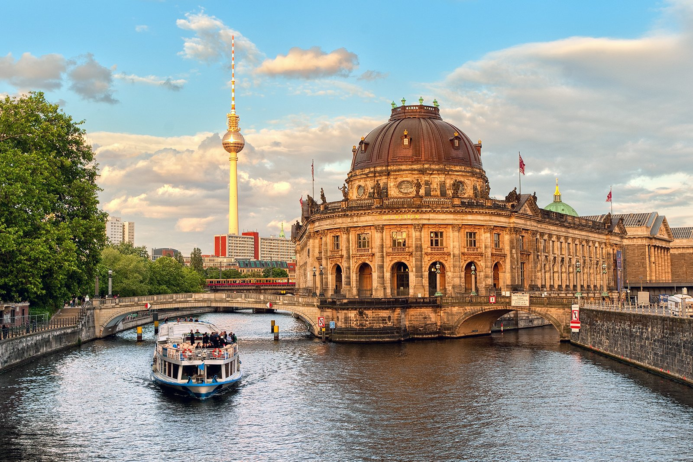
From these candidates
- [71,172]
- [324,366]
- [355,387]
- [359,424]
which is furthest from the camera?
[71,172]

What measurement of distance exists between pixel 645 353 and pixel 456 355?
20260 millimetres

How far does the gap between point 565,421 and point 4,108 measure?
56541mm

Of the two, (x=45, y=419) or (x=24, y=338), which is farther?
(x=24, y=338)

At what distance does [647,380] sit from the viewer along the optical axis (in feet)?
185

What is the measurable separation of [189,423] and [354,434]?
10.5 meters

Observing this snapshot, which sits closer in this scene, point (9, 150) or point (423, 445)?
point (423, 445)

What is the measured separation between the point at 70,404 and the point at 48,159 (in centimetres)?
3167

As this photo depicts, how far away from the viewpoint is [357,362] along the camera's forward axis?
229ft

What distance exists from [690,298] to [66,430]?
153ft

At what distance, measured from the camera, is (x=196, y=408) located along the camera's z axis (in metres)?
50.8

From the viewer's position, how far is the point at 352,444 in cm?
4094

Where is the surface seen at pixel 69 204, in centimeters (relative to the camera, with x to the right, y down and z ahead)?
(-2861, -272, 7781)

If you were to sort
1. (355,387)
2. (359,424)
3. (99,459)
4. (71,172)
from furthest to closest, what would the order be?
(71,172)
(355,387)
(359,424)
(99,459)

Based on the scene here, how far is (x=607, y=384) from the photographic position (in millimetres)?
56625

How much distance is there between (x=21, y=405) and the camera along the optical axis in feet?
162

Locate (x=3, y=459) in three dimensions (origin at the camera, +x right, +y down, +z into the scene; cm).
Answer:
(-1692, 1129, 3725)

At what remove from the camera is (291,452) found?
39594 millimetres

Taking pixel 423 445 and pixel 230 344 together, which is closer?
pixel 423 445

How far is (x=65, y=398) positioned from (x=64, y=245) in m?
21.2

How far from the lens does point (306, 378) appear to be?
2406 inches

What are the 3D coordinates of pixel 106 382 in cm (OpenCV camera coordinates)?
(-1880, 1192, 5919)

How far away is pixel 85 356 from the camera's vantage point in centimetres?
7450
